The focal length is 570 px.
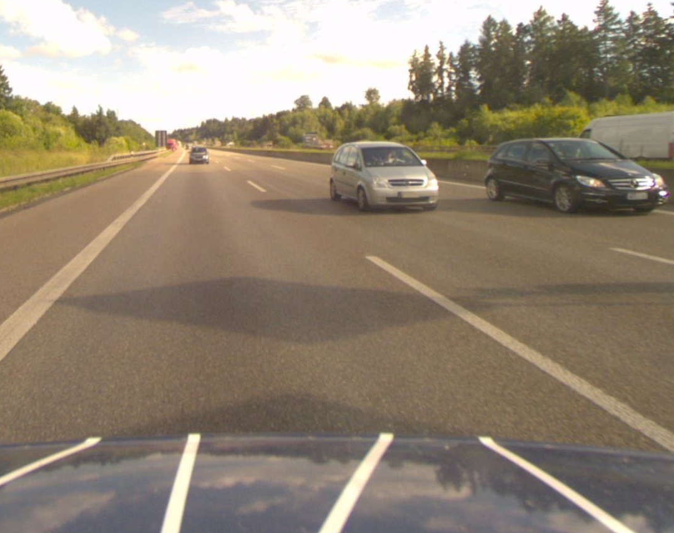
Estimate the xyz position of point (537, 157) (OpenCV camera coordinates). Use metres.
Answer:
(4.86, -2.90, 15.99)

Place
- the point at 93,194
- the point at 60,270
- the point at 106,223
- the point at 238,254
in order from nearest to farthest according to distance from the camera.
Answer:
the point at 60,270
the point at 238,254
the point at 106,223
the point at 93,194

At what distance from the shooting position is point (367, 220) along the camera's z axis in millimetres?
12645

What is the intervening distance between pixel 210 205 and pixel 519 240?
26.3 ft

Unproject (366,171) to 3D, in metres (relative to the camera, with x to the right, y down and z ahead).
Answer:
(0.59, -2.36, 14.52)

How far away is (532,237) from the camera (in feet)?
35.4

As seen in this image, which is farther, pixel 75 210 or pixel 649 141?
pixel 649 141

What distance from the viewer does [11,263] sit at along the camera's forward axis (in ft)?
25.2

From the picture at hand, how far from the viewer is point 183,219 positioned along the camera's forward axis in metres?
12.6

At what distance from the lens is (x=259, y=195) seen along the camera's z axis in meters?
18.1

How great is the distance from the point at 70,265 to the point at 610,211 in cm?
1184

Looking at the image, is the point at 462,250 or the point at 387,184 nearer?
the point at 462,250

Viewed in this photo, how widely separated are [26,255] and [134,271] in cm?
230

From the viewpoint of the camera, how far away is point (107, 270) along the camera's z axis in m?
7.43

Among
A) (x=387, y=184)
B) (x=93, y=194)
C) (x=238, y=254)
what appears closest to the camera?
(x=238, y=254)

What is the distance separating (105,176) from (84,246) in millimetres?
21776

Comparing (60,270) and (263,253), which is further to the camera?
(263,253)

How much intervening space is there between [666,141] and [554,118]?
1481 inches

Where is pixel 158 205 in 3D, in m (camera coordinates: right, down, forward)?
(-5.02, -1.59, 15.30)

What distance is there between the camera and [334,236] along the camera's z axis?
10487mm

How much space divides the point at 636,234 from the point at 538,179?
331cm

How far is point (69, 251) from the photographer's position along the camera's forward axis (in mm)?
8704

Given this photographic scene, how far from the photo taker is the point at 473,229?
11722 mm
